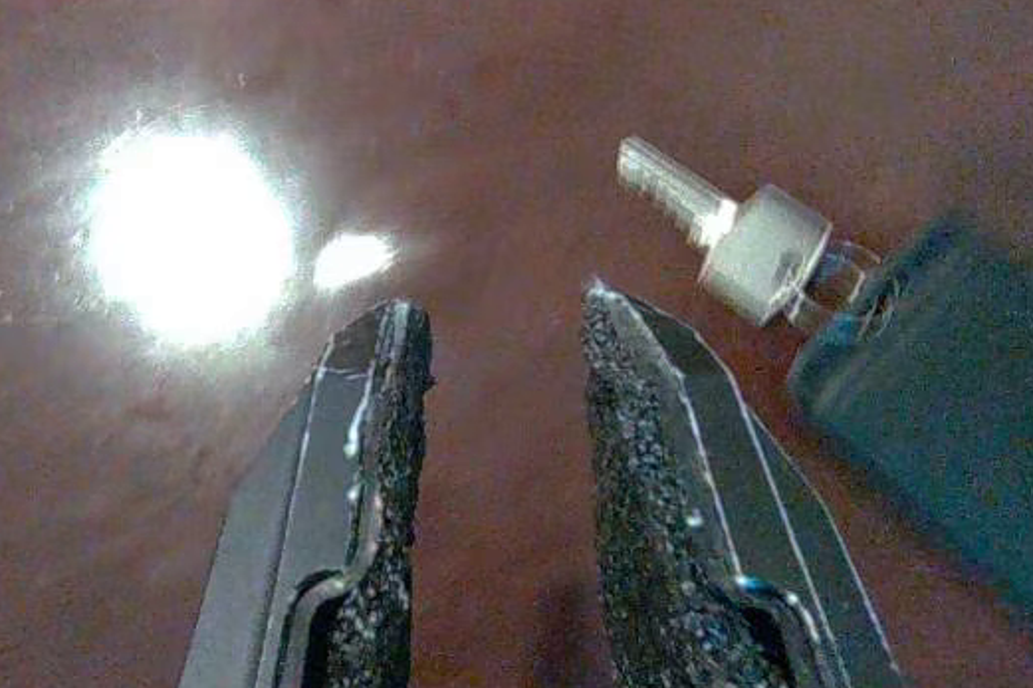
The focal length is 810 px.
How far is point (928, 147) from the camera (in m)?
0.19
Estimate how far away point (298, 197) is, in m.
0.20
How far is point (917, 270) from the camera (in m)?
0.17
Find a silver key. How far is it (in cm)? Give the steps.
Location: (766, 242)
Edge pixels: (620, 164), (808, 282)
Size in pixels = sqrt((808 - 620)^2 + (282 - 164)^2) = 222 px
True size ≈ 4.9 cm
Distance = focal length * true size / size in pixels = 810 * 4.9 / 222 = 17.9 cm
